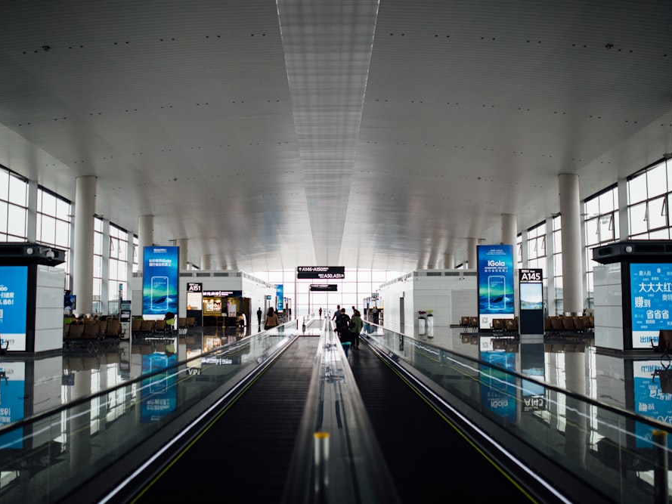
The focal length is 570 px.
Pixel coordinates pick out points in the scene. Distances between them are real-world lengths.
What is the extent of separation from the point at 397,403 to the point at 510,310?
16718 millimetres

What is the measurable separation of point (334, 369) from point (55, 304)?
11360mm

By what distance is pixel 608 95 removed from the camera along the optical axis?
1845 centimetres

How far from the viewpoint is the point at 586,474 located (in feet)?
17.1

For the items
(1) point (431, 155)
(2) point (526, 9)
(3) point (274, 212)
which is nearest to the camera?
(2) point (526, 9)

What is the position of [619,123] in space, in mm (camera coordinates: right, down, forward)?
(10453, -4740, 21101)

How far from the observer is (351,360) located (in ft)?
55.5

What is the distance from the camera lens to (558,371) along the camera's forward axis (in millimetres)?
12640

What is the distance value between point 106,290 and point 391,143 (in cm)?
2887

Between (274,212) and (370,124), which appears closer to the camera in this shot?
(370,124)

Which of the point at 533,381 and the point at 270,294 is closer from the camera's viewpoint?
the point at 533,381

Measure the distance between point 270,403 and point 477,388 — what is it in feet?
11.3

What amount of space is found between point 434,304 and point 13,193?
86.0 feet

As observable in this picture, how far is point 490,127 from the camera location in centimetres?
2177

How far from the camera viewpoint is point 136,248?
2124 inches

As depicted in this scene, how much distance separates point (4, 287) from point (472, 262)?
4241 cm

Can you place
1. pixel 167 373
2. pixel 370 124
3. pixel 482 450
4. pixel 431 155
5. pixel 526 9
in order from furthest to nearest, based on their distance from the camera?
pixel 431 155 > pixel 370 124 > pixel 526 9 > pixel 167 373 > pixel 482 450

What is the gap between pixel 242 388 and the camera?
443 inches

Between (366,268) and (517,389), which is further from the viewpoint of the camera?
(366,268)

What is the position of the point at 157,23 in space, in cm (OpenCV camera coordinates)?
(-449, -574, 1421)

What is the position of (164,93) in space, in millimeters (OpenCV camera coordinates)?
(-5548, -5130, 18260)

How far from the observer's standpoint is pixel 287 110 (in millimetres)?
20319

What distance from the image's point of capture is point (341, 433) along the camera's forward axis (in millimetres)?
4739
